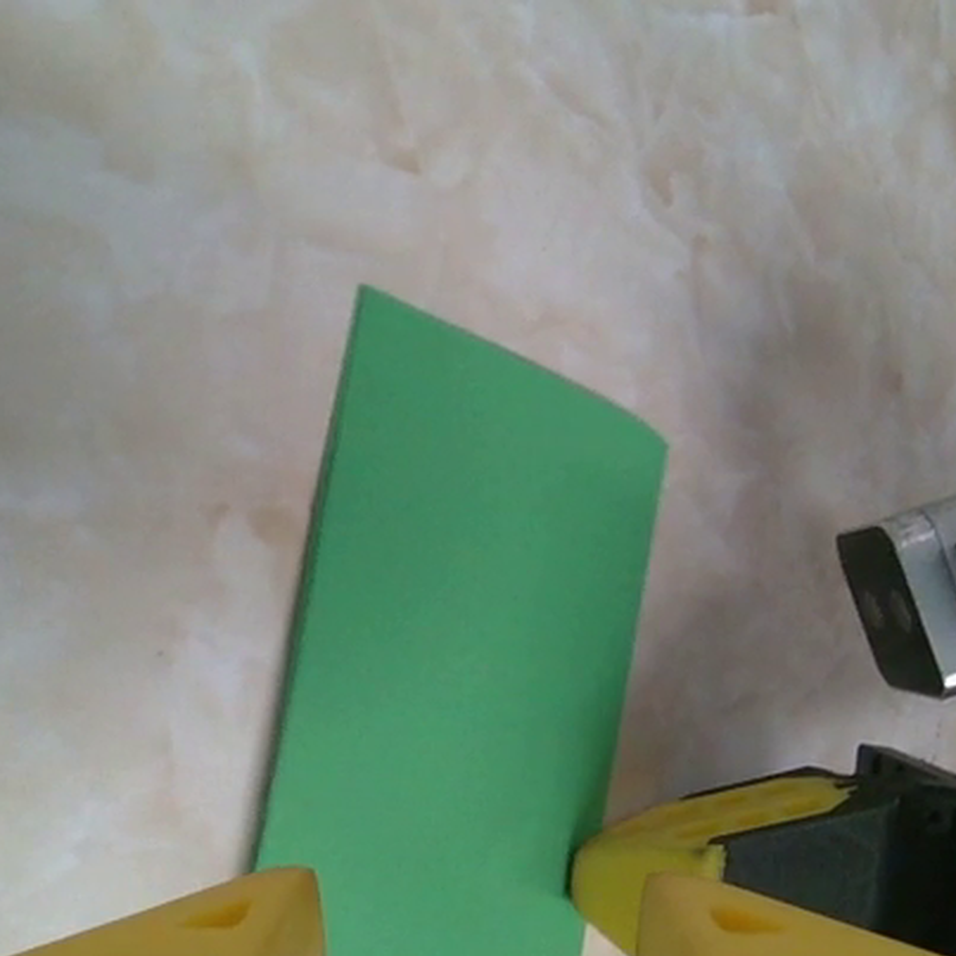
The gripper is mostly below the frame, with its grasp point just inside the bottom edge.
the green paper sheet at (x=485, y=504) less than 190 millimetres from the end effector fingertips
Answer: Yes
